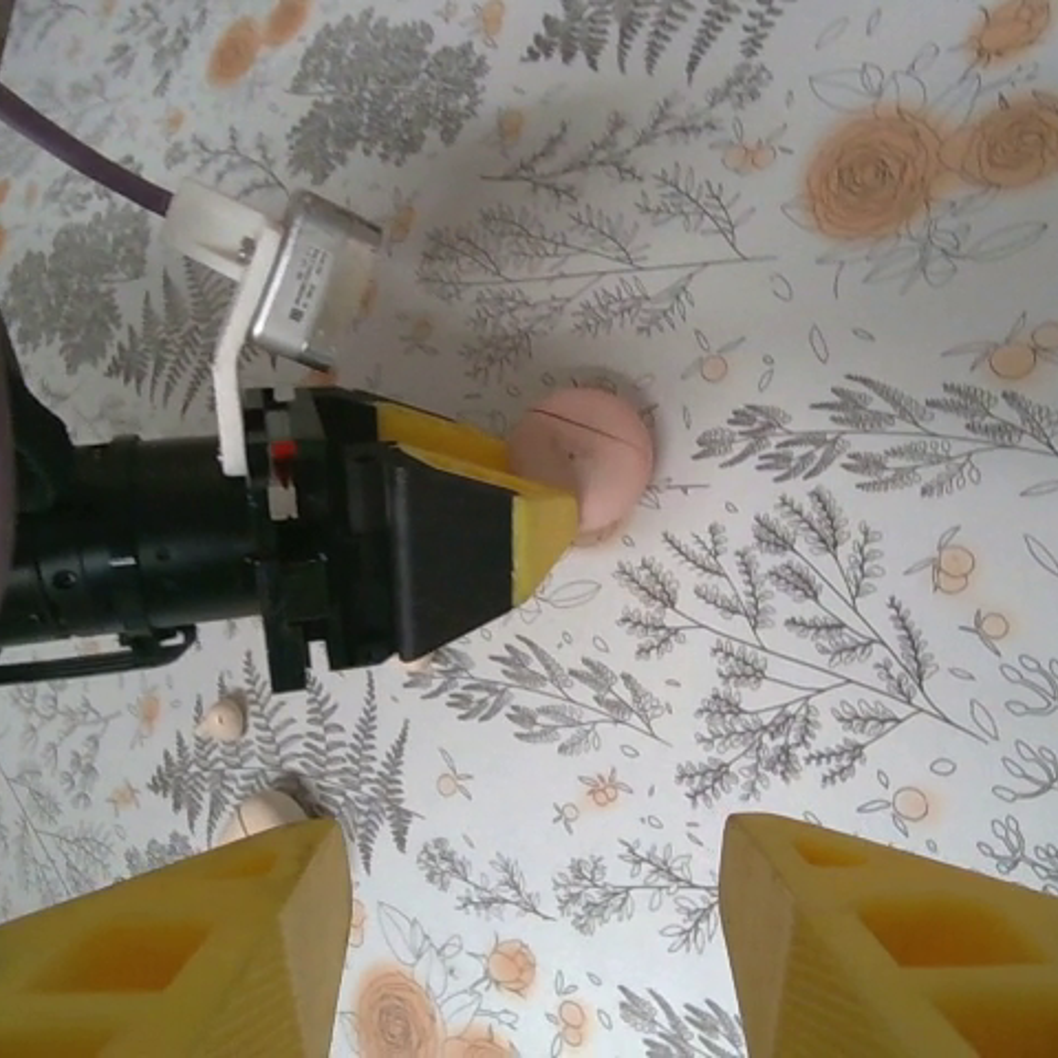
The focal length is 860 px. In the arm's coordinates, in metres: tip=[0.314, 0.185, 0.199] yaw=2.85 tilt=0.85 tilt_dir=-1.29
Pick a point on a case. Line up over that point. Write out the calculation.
Case: pixel (591, 448)
Spot straight below the gripper: (866, 778)
Error right in the picture ≈ -0.072 m
Error up in the picture ≈ 0.107 m
Picture right, in the arm's axes = (cos(yaw), sin(yaw)) = (cos(2.85), sin(2.85)) = (-0.958, 0.287)
Picture up, in the arm's axes = (-sin(yaw), cos(yaw)) = (-0.287, -0.958)
Move = error right * picture right + error up * picture up = -0.072 * (-0.958, 0.287) + 0.107 * (-0.287, -0.958) = (0.038, -0.123) m
New position = tip + move = (0.314, 0.185) + (0.038, -0.123) = (0.352, 0.062) m
Length of the move = sqrt(0.038^2 + (-0.123)^2) = 0.129 m
Lined up before moving (within 0.02 m)? 0.129 >= 0.02, so no
